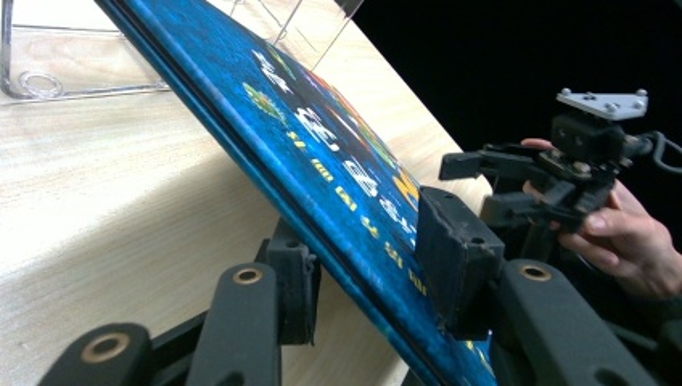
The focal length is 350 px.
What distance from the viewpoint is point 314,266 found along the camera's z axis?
0.257 feet

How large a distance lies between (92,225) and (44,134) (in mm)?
51

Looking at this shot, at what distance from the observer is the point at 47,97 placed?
170 millimetres

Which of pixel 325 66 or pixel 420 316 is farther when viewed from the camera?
pixel 325 66

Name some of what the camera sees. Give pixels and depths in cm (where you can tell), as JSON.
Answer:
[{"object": "blue picture book", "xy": [338, 169]}, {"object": "table", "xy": [98, 184], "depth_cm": 16.4}]

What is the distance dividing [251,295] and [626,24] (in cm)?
84.5

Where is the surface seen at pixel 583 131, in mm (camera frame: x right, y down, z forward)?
(191, -48, 270)

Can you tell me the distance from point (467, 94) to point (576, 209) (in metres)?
0.62

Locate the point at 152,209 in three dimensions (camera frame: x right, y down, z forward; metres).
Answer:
(-0.094, 0.009, 0.173)

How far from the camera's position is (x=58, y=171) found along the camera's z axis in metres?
0.16

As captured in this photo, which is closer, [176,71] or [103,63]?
[176,71]

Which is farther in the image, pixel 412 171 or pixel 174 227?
pixel 412 171

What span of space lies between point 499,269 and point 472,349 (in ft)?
0.10

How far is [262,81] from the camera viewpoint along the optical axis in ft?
0.42

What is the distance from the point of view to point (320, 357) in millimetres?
185

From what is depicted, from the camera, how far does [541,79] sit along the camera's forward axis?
2.390ft

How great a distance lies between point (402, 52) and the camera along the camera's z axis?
0.85 metres

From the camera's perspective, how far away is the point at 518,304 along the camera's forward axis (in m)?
0.06
